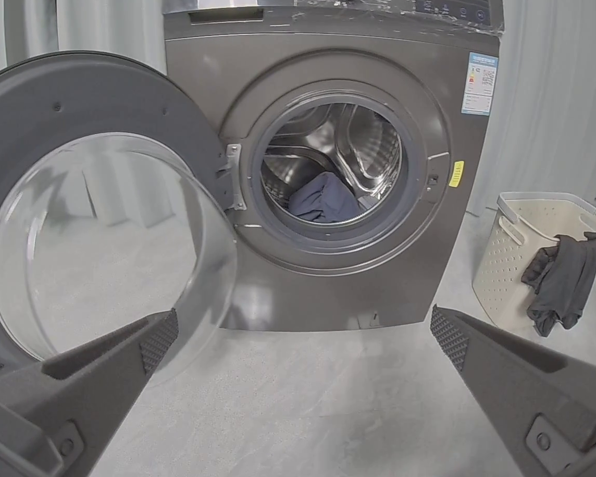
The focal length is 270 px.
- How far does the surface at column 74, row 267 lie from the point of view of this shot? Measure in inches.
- 34.5 in.
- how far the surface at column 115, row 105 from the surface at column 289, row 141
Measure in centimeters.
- 55.8 cm.
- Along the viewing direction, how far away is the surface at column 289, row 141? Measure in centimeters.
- 73.7 cm.
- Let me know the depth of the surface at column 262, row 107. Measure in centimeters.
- 41.4 cm.
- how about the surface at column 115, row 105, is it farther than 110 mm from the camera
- Yes.
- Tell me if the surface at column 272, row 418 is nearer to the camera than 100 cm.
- Yes.
